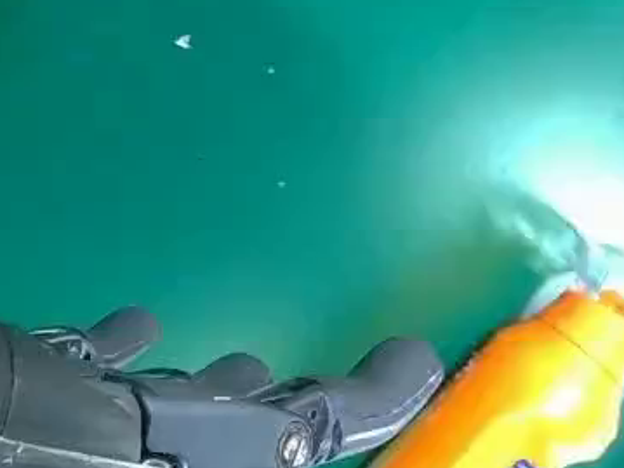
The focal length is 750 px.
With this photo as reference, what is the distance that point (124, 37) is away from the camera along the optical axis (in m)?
0.215

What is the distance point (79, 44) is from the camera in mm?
208

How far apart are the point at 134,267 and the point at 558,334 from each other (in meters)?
0.231

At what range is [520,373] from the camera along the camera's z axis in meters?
0.388

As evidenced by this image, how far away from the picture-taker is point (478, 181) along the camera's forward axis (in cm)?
35.4

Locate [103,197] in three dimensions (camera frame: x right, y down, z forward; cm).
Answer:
(-6.8, -1.2, 23.9)

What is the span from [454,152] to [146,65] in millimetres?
156

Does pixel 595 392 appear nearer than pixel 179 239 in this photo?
No

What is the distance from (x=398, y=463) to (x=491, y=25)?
8.76 inches

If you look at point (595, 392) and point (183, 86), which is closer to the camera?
point (183, 86)

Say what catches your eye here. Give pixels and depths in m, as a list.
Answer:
- lone bottle [458, 461]: 0.381 m

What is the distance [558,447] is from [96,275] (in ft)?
0.829

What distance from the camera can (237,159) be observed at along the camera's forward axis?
26.4 centimetres

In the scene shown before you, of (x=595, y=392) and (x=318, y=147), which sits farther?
(x=595, y=392)

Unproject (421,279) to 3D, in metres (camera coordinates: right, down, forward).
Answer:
(0.051, 0.021, 0.369)

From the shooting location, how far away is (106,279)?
0.846 feet

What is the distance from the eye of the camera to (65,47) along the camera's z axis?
0.206 m

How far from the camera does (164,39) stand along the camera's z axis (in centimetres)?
22.3
